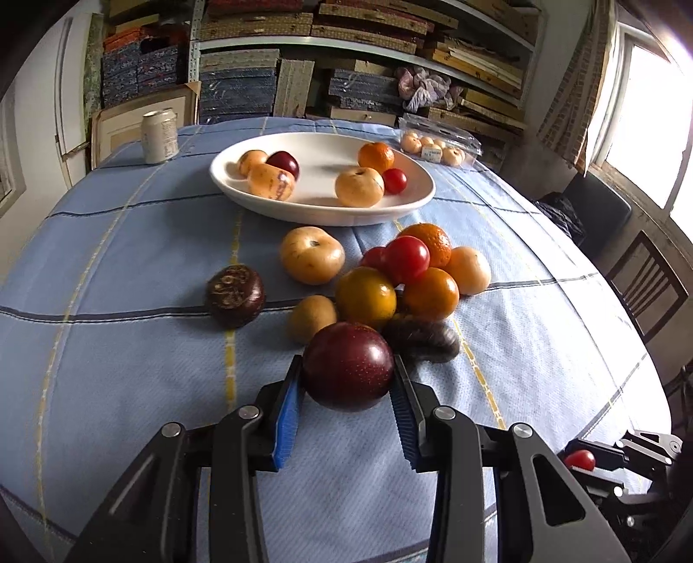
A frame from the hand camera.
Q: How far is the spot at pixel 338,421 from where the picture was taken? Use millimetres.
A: Looks like 129 mm.
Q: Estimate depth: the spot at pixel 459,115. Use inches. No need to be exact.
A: It's 43 in away.
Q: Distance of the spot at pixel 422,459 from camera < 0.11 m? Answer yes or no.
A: yes
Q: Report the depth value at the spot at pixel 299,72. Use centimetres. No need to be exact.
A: Around 95 cm.
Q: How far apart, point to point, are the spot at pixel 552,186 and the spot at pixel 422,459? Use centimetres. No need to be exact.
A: About 173 cm apart.
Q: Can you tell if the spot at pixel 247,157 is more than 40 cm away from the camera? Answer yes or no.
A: no
